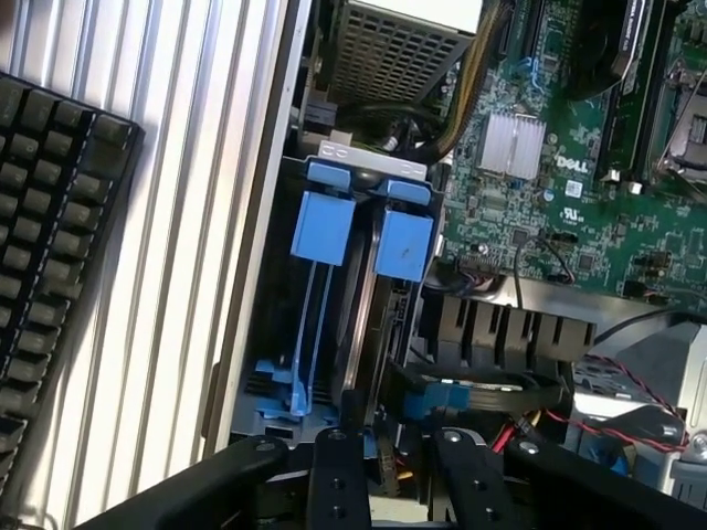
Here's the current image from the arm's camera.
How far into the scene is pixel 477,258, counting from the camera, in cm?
32.6
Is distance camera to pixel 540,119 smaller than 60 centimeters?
Yes
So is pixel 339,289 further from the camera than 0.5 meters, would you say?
No
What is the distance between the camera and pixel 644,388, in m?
0.287
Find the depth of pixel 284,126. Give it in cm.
15.6
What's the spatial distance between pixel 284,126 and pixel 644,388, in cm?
28.7
